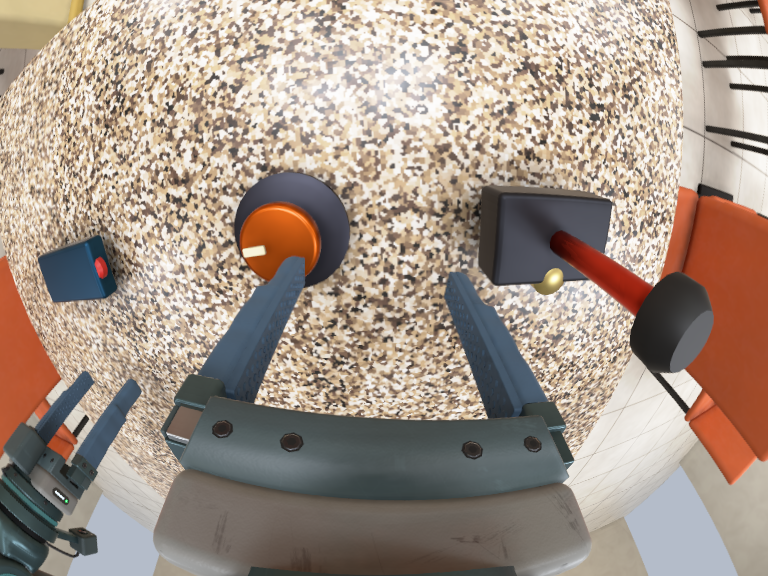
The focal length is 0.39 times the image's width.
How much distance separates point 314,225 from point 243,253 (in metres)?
0.051

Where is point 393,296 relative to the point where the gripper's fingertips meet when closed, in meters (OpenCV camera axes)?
(0.012, 0.013, 0.074)

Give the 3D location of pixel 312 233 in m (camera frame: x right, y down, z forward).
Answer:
(-0.044, -0.034, 0.180)

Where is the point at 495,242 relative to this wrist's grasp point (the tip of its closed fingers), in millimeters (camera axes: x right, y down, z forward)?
(71, -21, 2)

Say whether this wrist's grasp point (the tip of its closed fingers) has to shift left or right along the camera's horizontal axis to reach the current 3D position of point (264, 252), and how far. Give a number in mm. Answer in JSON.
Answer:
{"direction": "left", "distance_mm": 72}

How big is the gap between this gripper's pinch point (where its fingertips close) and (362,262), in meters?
0.063

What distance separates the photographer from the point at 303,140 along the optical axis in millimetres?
186

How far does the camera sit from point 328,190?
0.197 metres

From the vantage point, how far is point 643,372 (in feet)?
4.542

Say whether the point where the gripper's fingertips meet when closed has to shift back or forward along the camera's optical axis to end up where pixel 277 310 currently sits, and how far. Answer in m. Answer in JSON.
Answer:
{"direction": "back", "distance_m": 0.053}

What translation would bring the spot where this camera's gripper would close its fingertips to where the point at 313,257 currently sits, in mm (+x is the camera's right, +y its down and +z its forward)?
(-41, -13, 19)

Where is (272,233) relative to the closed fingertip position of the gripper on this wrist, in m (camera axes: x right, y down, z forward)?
(-0.066, -0.028, 0.011)

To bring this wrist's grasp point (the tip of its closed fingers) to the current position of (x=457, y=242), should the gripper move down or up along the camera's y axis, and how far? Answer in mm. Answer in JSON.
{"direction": "up", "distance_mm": 29}

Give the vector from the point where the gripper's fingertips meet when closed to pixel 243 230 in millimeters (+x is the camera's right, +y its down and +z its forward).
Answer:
(-86, -31, 9)

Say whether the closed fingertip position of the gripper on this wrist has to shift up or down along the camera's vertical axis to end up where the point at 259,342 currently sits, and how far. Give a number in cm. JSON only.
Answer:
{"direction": "down", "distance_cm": 2.4}

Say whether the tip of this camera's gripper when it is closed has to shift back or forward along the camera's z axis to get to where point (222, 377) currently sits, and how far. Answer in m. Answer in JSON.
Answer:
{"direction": "back", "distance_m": 0.093}

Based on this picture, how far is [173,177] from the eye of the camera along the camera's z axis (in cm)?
18.9

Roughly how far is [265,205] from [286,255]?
35 millimetres

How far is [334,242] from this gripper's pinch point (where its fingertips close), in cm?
6.0

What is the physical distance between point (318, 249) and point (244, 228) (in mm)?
51
